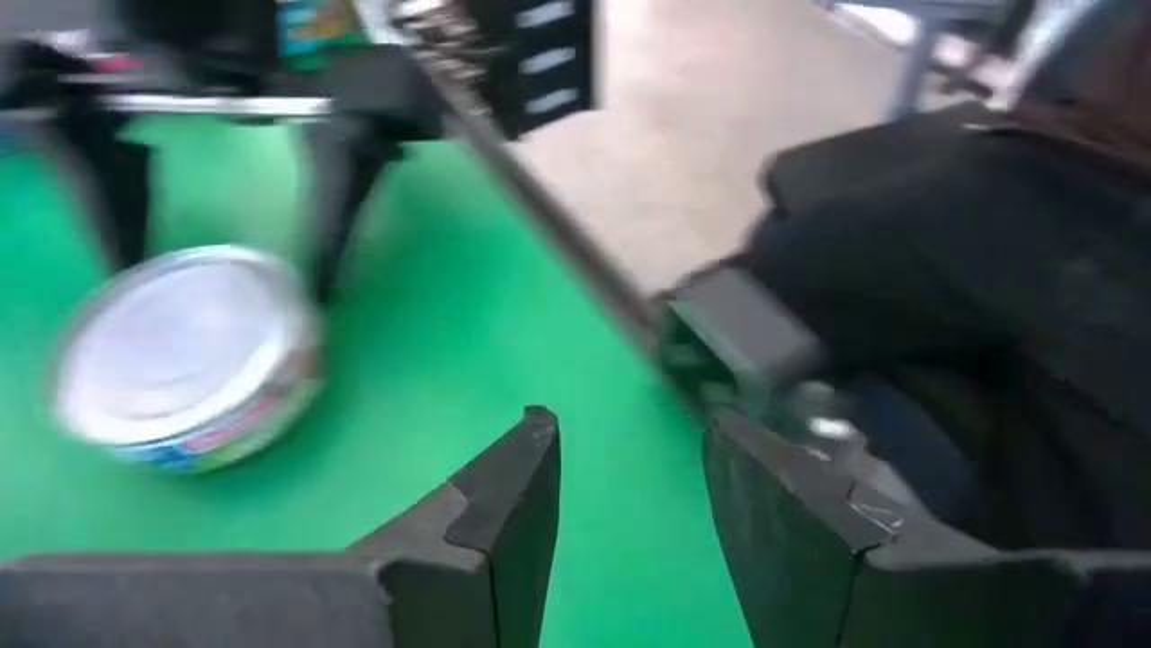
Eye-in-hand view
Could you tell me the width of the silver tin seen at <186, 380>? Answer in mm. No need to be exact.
I'd put it at 87 mm.
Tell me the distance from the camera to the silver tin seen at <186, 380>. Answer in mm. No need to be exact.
193 mm or so.
